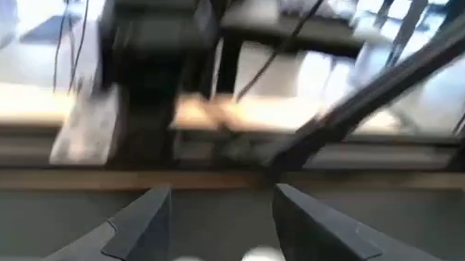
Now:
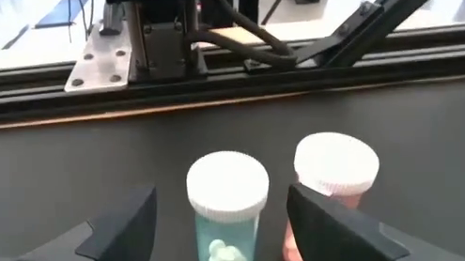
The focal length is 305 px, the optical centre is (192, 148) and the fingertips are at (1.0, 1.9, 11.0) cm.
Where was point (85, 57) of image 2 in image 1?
[72, 125]
